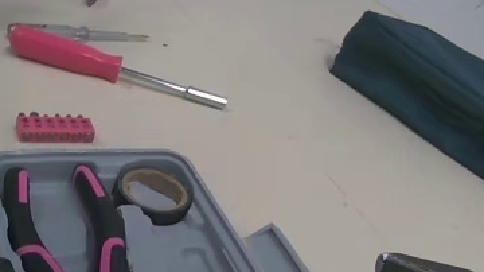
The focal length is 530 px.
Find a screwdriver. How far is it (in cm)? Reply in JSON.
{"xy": [38, 46], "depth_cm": 38.4}
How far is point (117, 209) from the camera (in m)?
0.267
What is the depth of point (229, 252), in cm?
27.1
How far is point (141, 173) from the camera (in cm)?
29.4
